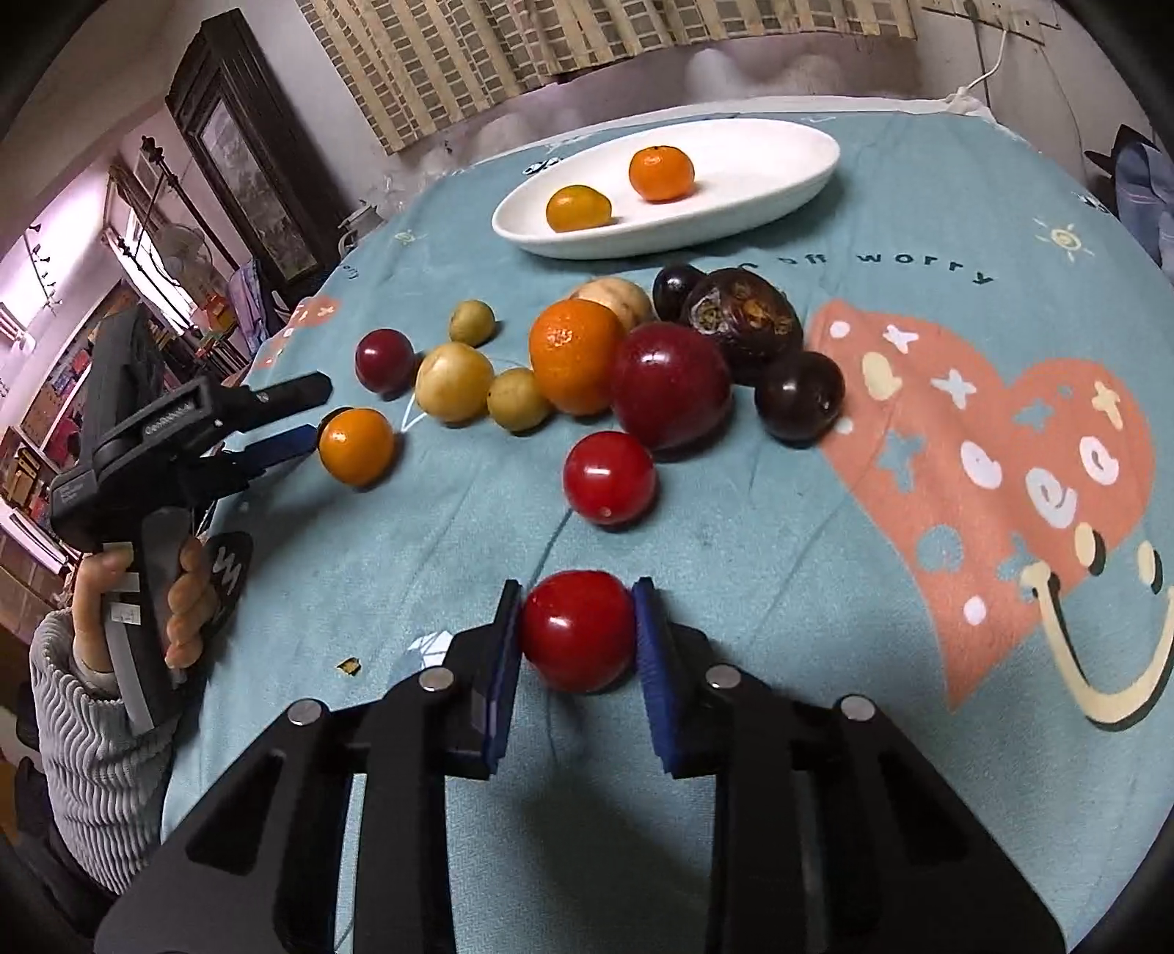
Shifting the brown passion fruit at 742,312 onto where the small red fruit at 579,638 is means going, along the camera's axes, 5.7 centimeters to the left, 9.6 centimeters down and 4.1 centimeters back.
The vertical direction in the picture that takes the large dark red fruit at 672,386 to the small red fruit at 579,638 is down.
